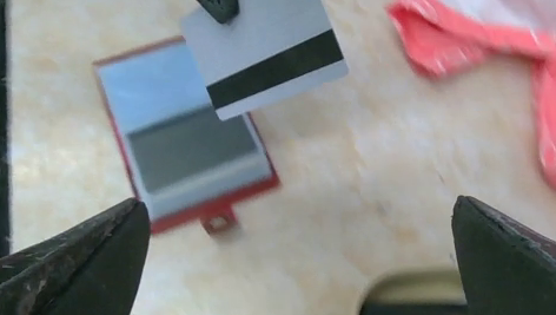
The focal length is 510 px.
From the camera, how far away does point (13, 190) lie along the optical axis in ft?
1.27

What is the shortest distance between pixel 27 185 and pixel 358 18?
30.6 cm

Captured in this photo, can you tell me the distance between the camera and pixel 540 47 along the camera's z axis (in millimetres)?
412

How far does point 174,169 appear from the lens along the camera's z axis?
0.38 m

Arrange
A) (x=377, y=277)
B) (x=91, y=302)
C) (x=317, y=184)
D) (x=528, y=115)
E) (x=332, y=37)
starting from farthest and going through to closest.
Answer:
(x=528, y=115) > (x=317, y=184) > (x=377, y=277) > (x=332, y=37) > (x=91, y=302)

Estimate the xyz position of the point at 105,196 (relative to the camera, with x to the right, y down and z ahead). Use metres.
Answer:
(-0.127, 0.029, 0.387)

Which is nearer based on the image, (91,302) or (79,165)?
(91,302)

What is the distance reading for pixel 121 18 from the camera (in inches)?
17.93

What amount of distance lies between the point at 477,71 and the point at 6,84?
39.7cm

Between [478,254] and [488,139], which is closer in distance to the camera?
[478,254]

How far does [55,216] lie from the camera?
380mm

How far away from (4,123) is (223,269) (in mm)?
210

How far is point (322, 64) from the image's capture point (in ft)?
0.69

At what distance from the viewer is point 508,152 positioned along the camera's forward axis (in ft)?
1.32

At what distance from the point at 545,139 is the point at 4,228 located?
0.41 m

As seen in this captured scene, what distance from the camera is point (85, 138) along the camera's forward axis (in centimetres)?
40.6

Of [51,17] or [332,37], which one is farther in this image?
[51,17]

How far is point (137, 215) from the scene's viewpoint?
0.14 meters

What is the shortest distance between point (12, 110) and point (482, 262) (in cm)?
39.7

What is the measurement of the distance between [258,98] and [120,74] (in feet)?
0.72

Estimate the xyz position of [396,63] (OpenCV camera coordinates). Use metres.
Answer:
(0.104, -0.082, 0.438)

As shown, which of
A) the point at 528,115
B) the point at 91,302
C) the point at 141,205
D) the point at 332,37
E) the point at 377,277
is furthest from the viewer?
the point at 528,115

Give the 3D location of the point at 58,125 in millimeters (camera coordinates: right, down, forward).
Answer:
(-172, -25, 411)
